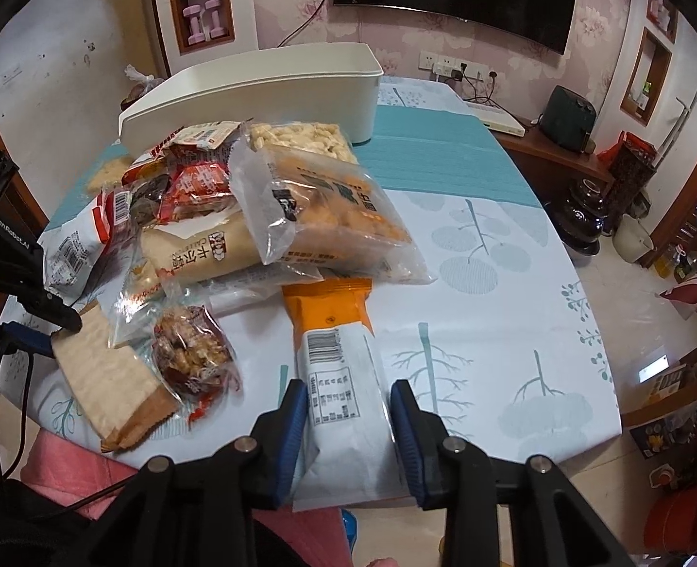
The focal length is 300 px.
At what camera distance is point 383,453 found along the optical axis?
9.6 cm

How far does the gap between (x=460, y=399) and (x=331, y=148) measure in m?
0.21

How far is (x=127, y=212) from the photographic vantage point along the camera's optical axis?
0.21m

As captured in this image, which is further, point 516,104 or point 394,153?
point 516,104

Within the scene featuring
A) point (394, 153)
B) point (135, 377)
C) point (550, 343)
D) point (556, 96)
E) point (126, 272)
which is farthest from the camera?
point (556, 96)

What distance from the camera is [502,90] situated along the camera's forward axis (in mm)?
1130

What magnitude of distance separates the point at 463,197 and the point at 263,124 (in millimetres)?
190

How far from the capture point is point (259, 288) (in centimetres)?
17.6

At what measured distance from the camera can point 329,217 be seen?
0.15m

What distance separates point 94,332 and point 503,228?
326 millimetres

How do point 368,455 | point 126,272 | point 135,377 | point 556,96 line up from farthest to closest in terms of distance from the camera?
point 556,96 > point 126,272 > point 135,377 > point 368,455

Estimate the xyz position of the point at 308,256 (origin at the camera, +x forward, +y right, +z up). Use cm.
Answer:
(16.2, -2.2, 1.5)

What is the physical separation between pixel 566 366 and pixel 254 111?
34.9 cm

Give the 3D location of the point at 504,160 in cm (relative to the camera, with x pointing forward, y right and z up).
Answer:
(30.4, 18.8, 15.3)

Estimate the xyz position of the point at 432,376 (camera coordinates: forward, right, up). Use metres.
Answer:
(0.157, 0.047, -0.052)

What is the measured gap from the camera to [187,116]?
0.25 meters

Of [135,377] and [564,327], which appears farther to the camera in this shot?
[564,327]

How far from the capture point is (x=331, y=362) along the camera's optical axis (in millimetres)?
129

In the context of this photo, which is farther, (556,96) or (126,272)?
(556,96)

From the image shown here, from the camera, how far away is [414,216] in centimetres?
23.5

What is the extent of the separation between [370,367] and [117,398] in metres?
0.14

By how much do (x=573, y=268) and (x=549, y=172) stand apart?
1.24 meters

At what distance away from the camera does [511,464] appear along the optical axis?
63 mm
